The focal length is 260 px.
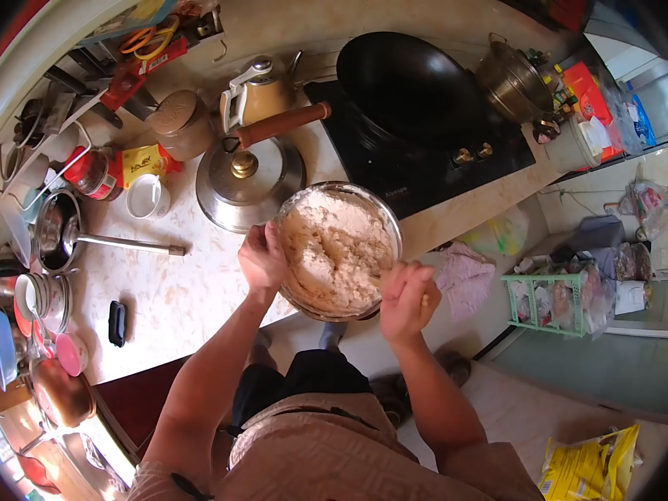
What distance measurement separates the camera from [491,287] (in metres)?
1.212

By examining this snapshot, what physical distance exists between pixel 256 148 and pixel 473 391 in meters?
1.126

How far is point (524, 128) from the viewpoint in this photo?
0.594 meters

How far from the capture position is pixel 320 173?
0.545 meters

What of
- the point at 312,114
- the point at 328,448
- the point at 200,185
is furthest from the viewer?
the point at 200,185

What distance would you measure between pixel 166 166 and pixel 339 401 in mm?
629

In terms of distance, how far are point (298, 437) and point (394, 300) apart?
0.217 m

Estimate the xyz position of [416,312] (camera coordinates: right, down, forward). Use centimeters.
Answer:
(8.8, 6.6, 25.8)

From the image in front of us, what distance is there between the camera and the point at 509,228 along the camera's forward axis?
96.5 cm

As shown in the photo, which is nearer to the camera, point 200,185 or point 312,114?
point 312,114

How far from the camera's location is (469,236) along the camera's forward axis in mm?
1225

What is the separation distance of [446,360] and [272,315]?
3.314 ft

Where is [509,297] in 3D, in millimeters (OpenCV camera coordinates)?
(957, 254, 1143)

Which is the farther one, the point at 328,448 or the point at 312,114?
the point at 312,114

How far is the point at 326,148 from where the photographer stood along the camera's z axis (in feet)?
1.820

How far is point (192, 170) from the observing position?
499mm

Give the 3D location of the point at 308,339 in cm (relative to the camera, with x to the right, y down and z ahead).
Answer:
(-13.5, 47.0, 129.5)

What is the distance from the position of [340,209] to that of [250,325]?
243mm

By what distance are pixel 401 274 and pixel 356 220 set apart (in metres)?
0.204

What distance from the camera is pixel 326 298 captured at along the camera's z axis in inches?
18.20

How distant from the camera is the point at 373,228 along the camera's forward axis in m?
0.478

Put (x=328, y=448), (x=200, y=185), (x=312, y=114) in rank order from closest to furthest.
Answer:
(x=328, y=448)
(x=312, y=114)
(x=200, y=185)
